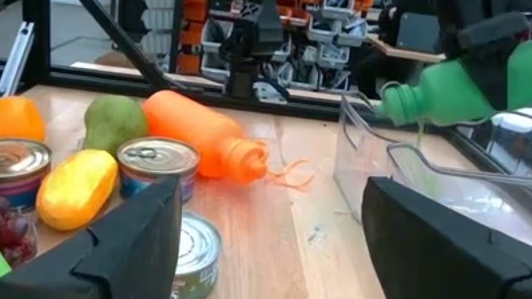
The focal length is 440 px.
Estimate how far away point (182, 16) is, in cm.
283.0
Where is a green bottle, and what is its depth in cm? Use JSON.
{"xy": [444, 102], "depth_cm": 42.2}
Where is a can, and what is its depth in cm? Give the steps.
Position in the image: (153, 158)
Edges: (119, 165), (195, 172)
Size in pixels = sqrt((195 - 119)**2 + (172 - 165)**2) = 76 px
True size ~ 7.5 cm
Distance from the camera = focal length * true size / size in pixels = 440 * 7.5 / 76 = 43.4 cm
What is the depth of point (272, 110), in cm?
75.9
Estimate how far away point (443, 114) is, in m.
0.43
